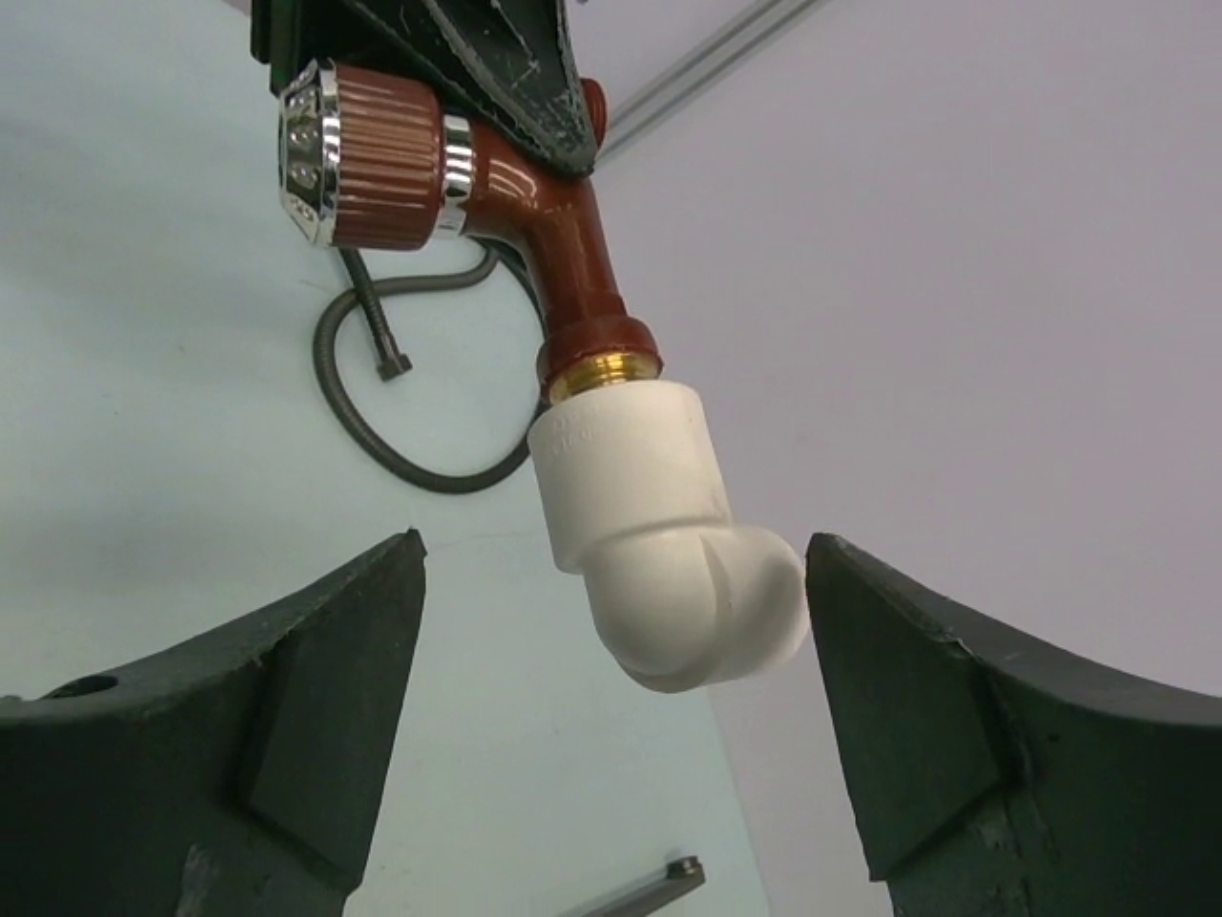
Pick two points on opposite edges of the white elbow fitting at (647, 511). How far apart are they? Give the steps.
True size ≈ 6.2 cm
Endpoints: (578, 396), (745, 675)
Apparent size = √((745 - 578)² + (675 - 396)²) = 325 px
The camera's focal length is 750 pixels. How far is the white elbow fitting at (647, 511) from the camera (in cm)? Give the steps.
Distance = focal length · true size / apparent size = 750 · 6.2 / 325 = 14.3 cm
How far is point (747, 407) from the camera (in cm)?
74.7
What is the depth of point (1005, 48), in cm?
63.9
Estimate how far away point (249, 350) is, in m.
0.466
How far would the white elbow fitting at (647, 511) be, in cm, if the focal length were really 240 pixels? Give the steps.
Distance = focal length · true size / apparent size = 240 · 6.2 / 325 = 4.6 cm
